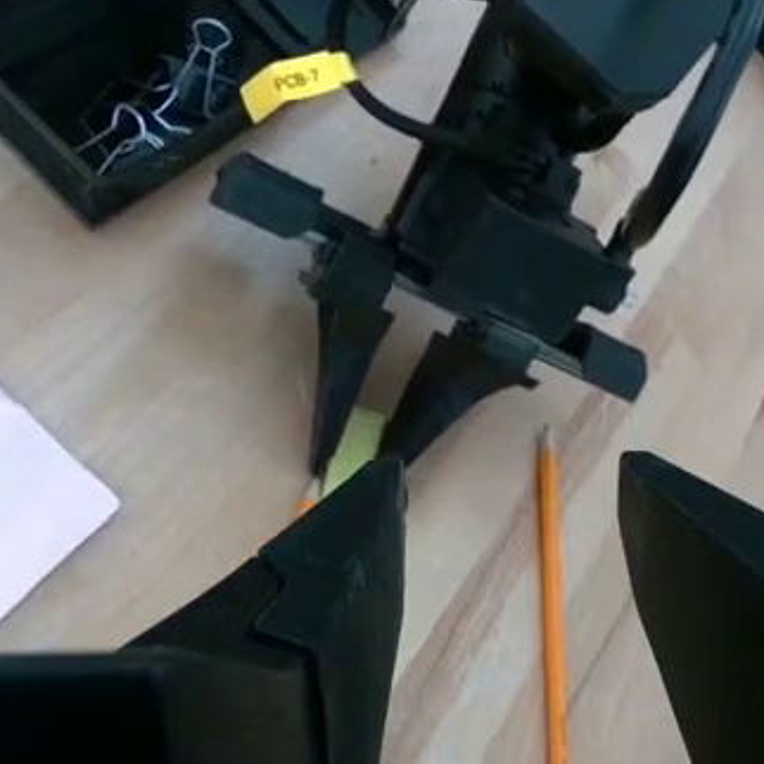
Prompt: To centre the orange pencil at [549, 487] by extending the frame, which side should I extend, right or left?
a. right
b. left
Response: a. right

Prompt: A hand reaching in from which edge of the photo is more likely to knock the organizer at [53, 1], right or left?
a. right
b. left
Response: b. left

